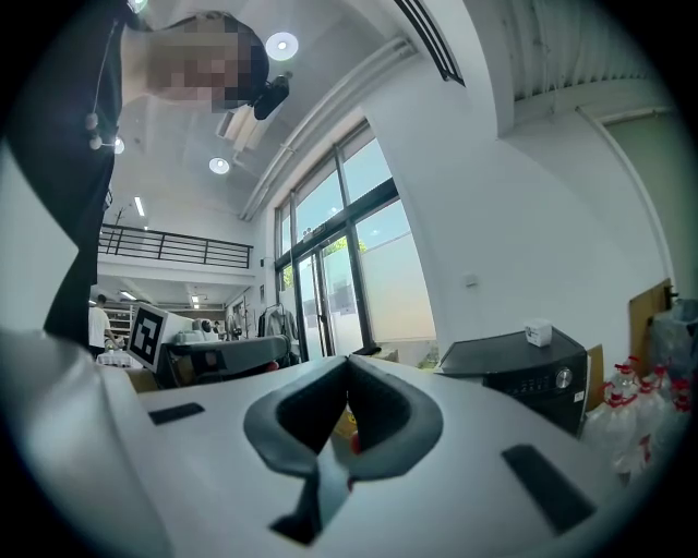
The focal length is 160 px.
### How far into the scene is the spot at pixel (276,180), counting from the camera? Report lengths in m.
3.82 m

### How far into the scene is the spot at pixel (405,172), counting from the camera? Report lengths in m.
1.58 m

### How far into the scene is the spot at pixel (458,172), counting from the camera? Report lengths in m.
1.20 m

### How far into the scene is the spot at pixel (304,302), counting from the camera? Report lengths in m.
3.15 m

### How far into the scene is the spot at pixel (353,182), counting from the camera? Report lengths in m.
2.56 m

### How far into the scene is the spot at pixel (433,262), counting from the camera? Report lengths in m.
1.36 m

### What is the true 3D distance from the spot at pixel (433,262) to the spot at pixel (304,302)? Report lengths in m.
2.49 m

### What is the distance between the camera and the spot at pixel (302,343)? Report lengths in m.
3.03 m

